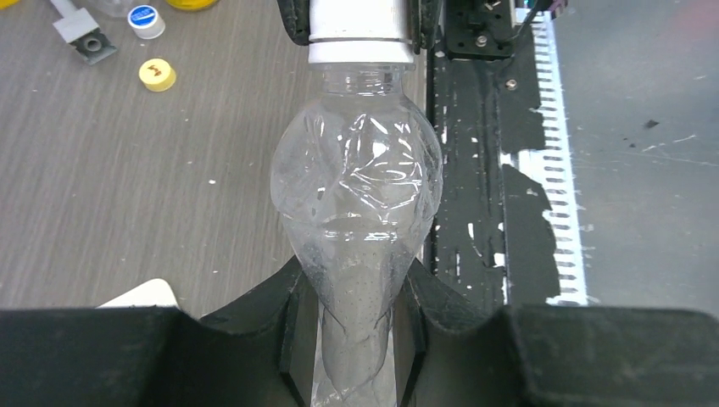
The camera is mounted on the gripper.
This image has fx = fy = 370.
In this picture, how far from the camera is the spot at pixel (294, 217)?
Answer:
10.2 cm
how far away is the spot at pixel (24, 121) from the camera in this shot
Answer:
33.9 cm
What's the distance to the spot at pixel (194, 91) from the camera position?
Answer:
35.5 cm
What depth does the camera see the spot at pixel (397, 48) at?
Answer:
9.5 cm
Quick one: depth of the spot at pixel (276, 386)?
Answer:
6.5 cm
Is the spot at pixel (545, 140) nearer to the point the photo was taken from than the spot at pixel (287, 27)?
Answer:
no
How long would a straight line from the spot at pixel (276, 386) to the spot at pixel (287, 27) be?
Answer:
9.0 cm
